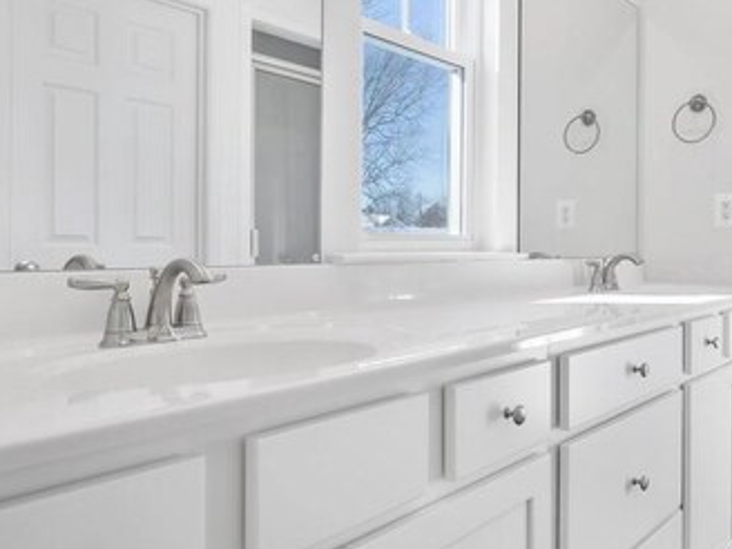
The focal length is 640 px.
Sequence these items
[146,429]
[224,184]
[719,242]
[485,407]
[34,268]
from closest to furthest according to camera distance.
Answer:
[146,429], [485,407], [34,268], [224,184], [719,242]

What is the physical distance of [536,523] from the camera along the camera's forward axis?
0.98 metres

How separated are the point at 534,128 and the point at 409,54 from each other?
531 millimetres

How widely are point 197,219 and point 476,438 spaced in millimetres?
654

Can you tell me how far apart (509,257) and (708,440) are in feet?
2.37

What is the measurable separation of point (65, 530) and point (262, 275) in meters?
0.78

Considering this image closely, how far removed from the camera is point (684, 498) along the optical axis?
1427 millimetres

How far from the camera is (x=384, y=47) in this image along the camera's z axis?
159 cm

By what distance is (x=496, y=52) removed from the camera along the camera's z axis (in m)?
1.82

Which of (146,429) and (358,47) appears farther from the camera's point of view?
(358,47)

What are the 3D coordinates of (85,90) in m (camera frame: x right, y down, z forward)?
(-0.43, -0.29, 1.08)

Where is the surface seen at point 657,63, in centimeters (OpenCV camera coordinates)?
(117, -84, 234)

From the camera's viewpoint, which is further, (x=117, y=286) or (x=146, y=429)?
(x=117, y=286)

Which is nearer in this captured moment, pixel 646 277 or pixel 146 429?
pixel 146 429

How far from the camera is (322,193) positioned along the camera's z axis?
141 cm

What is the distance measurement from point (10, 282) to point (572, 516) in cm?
94

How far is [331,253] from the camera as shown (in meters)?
1.43

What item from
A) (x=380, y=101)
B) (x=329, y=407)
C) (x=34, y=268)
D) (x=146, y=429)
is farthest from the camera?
(x=380, y=101)

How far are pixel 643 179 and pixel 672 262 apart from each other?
1.16ft

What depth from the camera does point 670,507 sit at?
1.37 meters

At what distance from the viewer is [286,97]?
4.36 feet

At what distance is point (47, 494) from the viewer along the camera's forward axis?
1.70 ft

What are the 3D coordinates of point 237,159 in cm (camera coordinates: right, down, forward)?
(-23, -22, 127)
